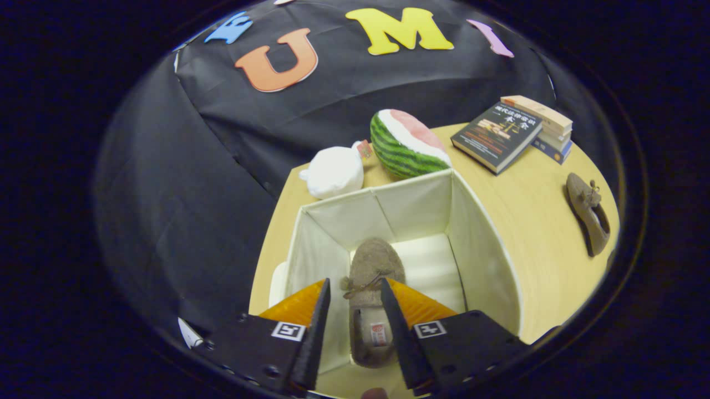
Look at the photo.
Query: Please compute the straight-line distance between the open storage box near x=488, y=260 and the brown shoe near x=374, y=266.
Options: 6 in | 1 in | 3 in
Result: 6 in
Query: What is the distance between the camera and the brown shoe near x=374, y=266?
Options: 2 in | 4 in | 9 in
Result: 9 in
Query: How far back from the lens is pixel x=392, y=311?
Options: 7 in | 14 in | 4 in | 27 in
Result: 4 in
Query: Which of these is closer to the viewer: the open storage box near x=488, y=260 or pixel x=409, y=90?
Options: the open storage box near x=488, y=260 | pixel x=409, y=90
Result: the open storage box near x=488, y=260
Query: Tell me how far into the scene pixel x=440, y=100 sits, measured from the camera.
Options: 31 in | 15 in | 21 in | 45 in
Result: 21 in
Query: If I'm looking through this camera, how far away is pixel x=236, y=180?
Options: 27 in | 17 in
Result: 27 in
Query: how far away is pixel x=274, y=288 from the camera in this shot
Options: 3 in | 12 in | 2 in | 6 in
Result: 12 in
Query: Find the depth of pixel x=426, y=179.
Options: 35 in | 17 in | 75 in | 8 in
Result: 8 in
